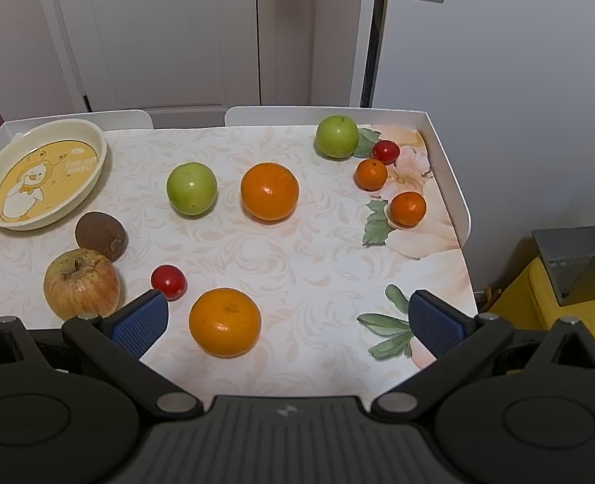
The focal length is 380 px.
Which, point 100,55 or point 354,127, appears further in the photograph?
point 100,55

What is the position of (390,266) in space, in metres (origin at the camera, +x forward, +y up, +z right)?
(0.367, -0.025, 0.092)

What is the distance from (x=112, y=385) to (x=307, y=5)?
1322 millimetres

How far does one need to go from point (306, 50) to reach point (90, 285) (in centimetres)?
122.9

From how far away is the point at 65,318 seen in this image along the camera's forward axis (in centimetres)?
27.6

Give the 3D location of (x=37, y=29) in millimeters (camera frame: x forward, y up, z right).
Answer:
(964, 755, -958)

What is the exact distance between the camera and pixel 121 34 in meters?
1.13

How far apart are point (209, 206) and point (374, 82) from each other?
316 millimetres

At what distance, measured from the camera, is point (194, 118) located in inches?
58.25

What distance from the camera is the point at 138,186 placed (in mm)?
422

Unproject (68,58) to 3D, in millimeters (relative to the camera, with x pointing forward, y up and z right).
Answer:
(1166, 713, -916)

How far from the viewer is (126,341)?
10.1 centimetres

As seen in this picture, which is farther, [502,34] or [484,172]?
[484,172]

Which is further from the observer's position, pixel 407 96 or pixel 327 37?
pixel 327 37

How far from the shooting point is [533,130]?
1.942 ft

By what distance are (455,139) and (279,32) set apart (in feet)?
2.85

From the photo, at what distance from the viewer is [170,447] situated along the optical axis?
0.05m

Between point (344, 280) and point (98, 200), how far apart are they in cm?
30.2

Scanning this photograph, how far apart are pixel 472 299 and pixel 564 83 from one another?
480 mm

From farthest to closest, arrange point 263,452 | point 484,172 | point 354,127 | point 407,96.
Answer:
point 484,172 → point 407,96 → point 354,127 → point 263,452

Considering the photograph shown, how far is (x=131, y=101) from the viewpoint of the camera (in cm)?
138.0

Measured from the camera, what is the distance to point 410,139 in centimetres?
47.5

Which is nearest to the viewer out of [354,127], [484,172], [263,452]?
[263,452]
